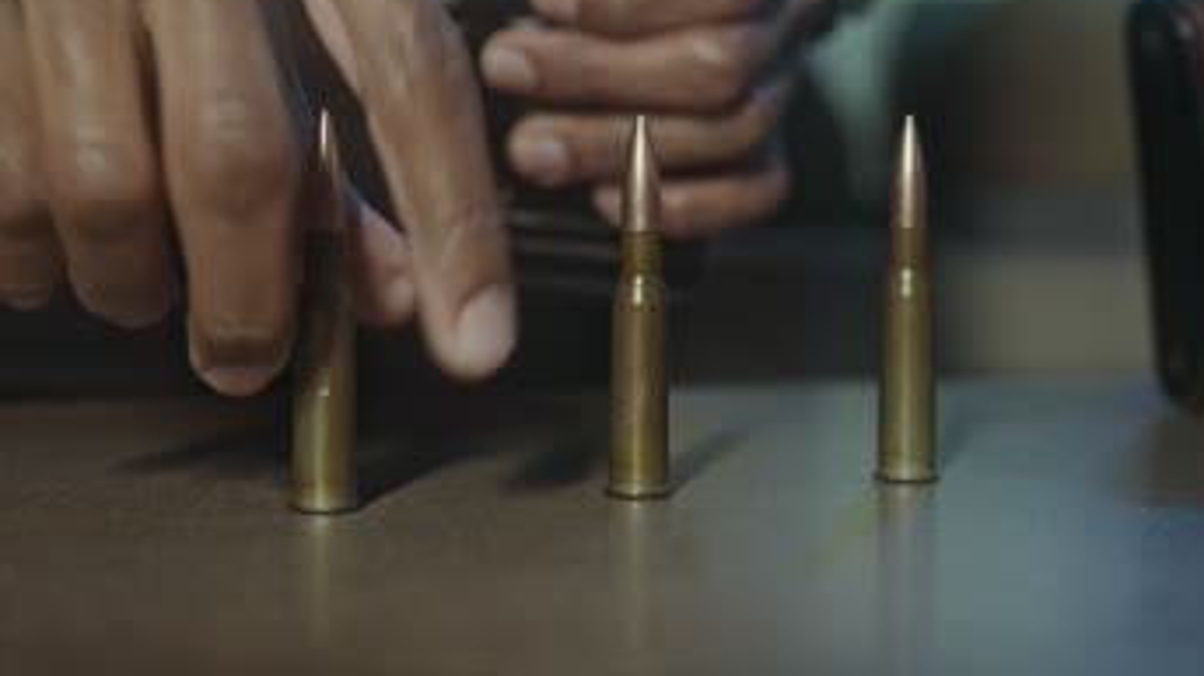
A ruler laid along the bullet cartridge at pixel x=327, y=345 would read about 2.2 in.
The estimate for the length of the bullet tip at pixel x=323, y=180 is 0.7 in.
